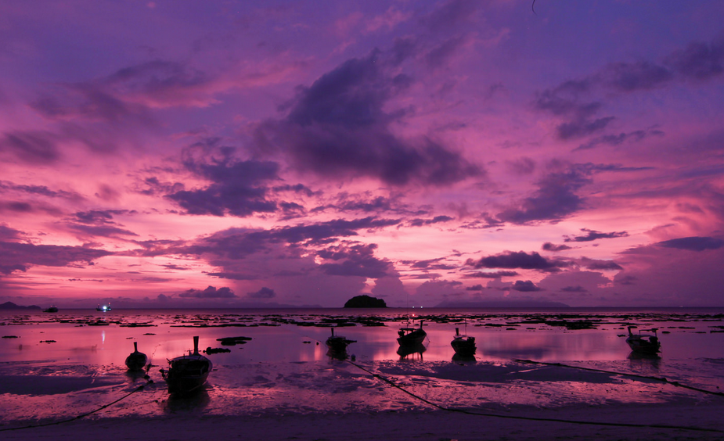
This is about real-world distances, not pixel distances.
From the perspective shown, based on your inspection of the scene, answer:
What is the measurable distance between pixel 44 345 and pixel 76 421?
1838 inches

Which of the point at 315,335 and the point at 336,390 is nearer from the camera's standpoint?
the point at 336,390

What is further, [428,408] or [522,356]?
[522,356]

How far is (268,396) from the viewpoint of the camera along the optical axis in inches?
938

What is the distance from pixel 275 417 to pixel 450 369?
1880cm

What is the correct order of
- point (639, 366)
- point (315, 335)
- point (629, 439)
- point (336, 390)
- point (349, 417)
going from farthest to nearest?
point (315, 335)
point (639, 366)
point (336, 390)
point (349, 417)
point (629, 439)

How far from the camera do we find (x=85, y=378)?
99.6 ft

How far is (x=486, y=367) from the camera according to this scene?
112 ft

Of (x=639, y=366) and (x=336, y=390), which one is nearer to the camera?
(x=336, y=390)

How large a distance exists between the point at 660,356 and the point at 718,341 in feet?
79.6

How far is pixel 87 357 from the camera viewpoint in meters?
42.7

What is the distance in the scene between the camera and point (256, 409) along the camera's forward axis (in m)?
20.8

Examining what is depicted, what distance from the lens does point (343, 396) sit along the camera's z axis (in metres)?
23.4

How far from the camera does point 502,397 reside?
22527 mm

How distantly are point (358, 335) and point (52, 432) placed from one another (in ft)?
201

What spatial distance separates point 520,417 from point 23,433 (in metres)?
20.3

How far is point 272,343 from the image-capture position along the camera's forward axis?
58.3 meters

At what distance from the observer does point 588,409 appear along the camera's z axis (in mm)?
19586

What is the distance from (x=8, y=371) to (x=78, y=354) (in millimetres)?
12053

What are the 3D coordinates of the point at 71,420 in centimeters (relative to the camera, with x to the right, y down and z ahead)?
(-1316, 910, 1907)

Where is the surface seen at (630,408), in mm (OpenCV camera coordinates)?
(12719, 8944, 19660)

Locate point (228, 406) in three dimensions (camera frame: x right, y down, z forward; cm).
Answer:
(-690, 963, 2164)

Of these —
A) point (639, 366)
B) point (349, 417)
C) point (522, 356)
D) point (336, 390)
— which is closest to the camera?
point (349, 417)
